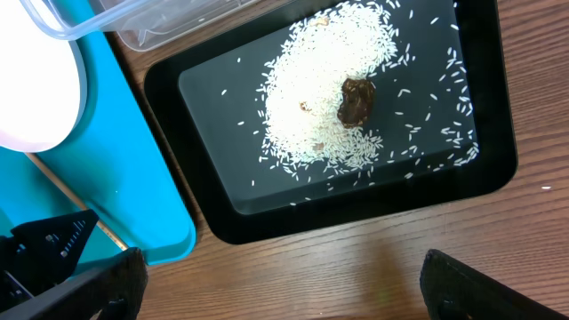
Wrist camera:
Which way is the black tray seen at (242, 225) from the fingertips, left or right, and how far?
4.5 centimetres left

The black tray seen at (242, 225): still ahead of the fingertips after they advance 30 centimetres in the direction they face? (yes/no)
no

